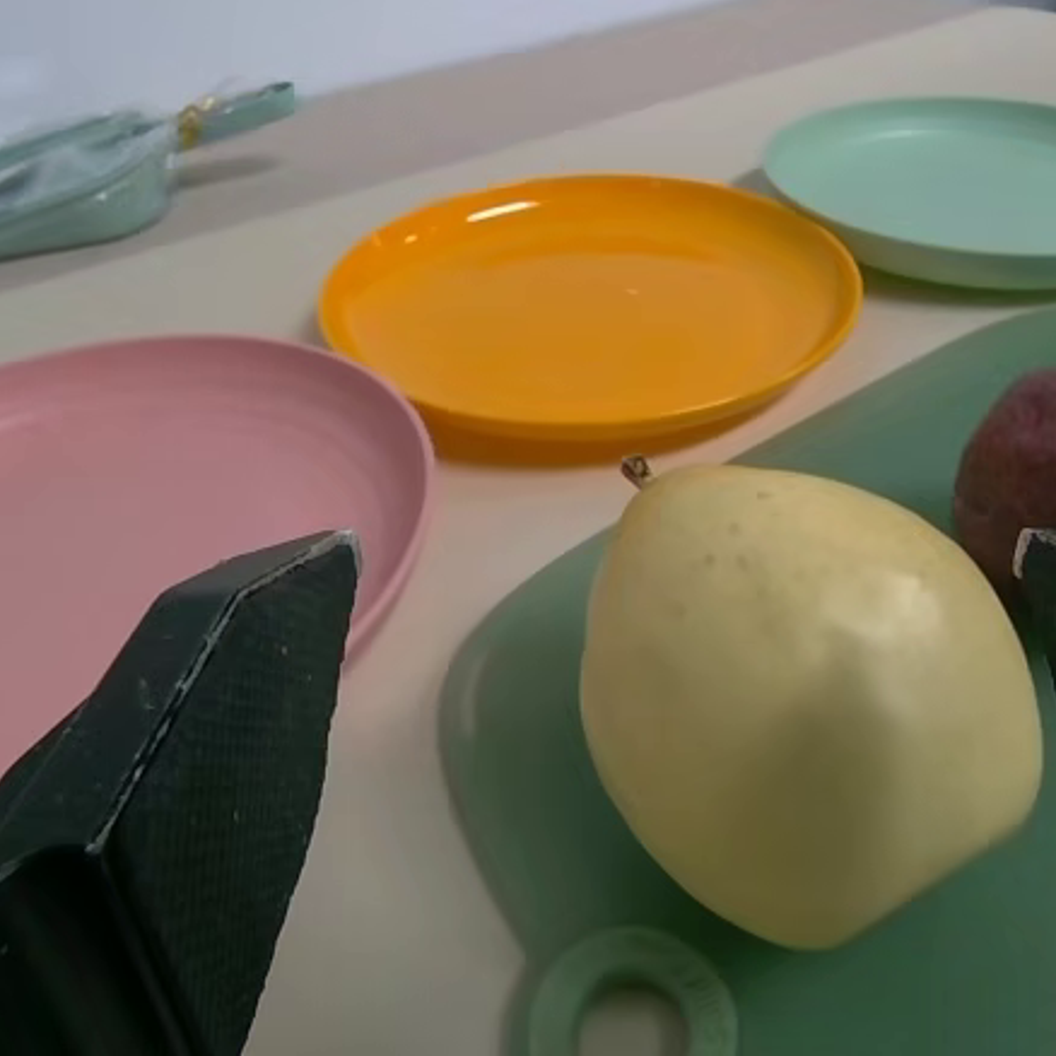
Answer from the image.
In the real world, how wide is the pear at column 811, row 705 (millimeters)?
69 mm

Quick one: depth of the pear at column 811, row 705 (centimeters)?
13.5 cm

